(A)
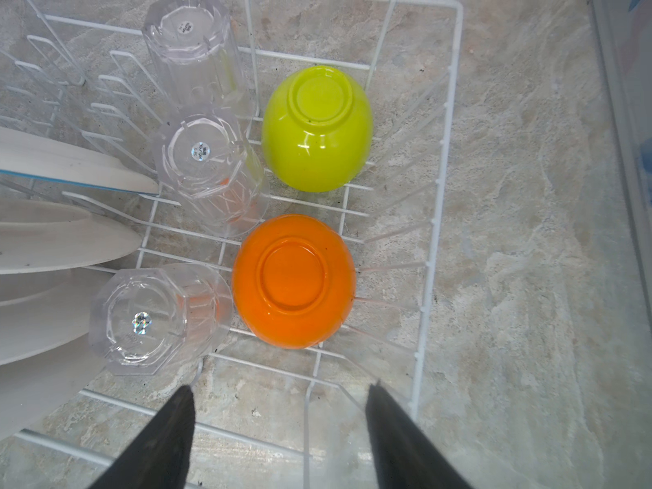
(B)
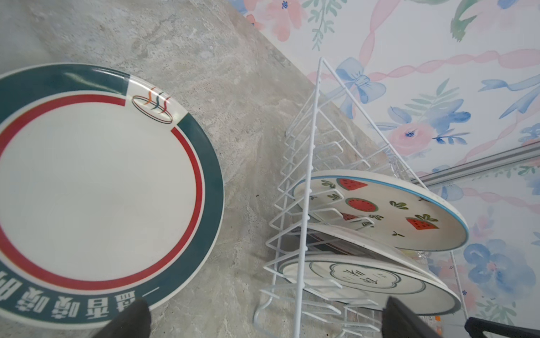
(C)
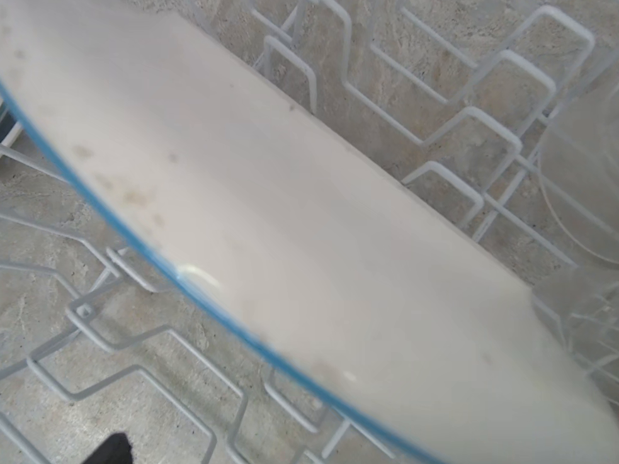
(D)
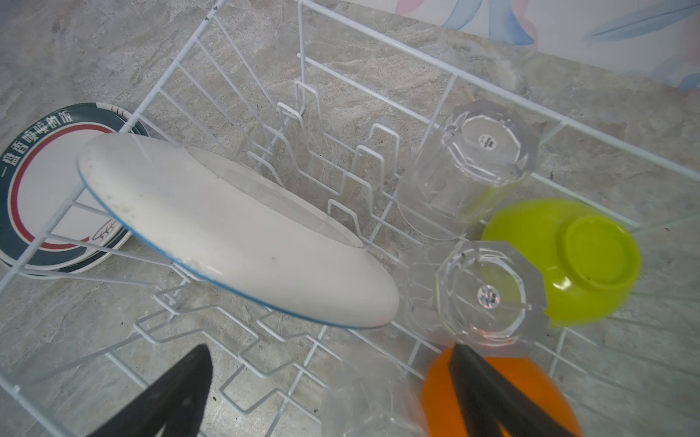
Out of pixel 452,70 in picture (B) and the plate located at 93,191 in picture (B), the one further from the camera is pixel 452,70 in picture (B).
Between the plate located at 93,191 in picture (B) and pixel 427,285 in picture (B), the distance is 303 mm.
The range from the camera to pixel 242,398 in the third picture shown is 241 mm.
